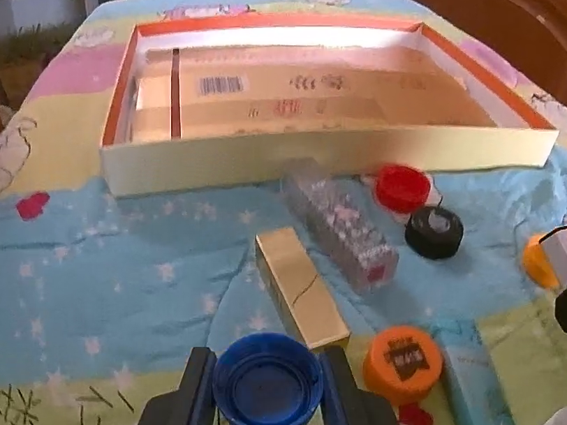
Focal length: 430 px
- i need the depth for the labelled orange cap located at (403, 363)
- 15.1 centimeters or so.
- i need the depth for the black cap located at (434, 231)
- 20.2 centimeters or so.
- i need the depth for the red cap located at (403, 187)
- 23.2 centimeters or so.
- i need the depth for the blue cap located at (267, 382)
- 11.6 centimeters or so.
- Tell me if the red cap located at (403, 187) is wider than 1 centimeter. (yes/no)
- yes
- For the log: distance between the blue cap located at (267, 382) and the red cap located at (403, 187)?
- My estimate is 15.6 centimeters.
